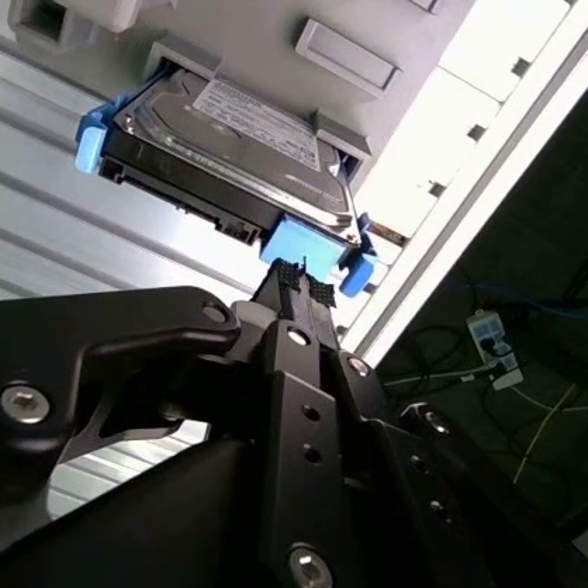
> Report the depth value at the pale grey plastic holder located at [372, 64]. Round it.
12 inches
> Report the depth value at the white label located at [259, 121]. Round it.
10 inches
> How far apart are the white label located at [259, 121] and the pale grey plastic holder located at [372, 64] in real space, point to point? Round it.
3 inches
